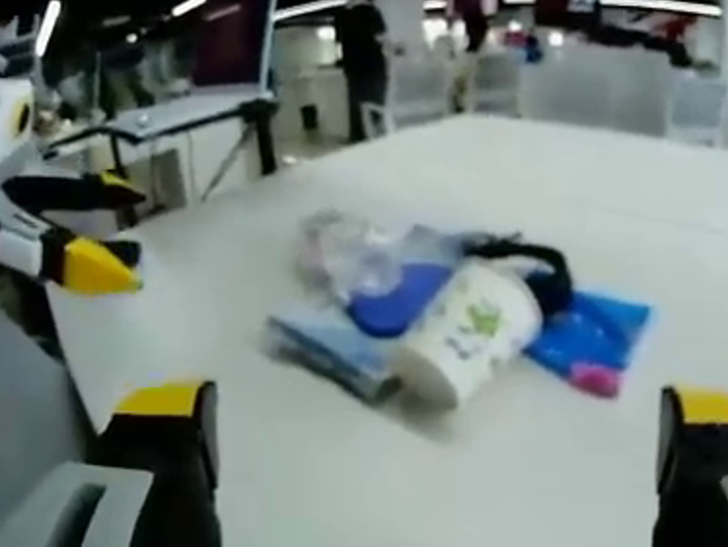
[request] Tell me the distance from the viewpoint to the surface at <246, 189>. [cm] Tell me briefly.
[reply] Looks like 67.7 centimetres.
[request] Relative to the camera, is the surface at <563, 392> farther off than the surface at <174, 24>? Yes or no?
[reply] no
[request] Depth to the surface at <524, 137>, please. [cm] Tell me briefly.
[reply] 85.6 centimetres or so.
